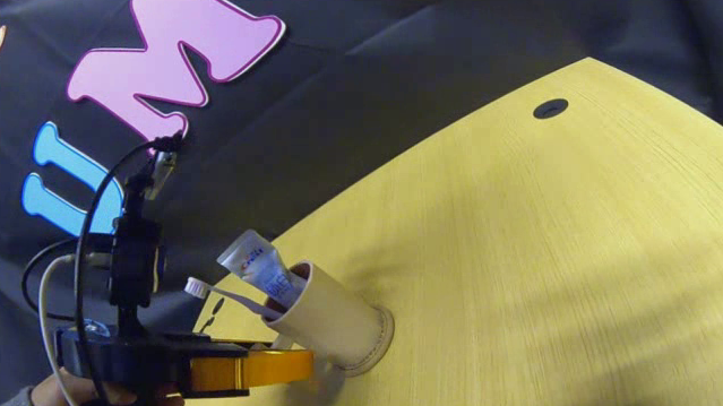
### Please tell me the depth of point (x=358, y=157) as seen from the camera. Measure in metres.
0.661 metres

### Please tell me the depth of point (x=352, y=14) as seen from the camera. Measure in metres.
0.475 metres

### Please tell me the depth of point (x=605, y=383) as seen from the camera. Measure in metres.
0.156 metres

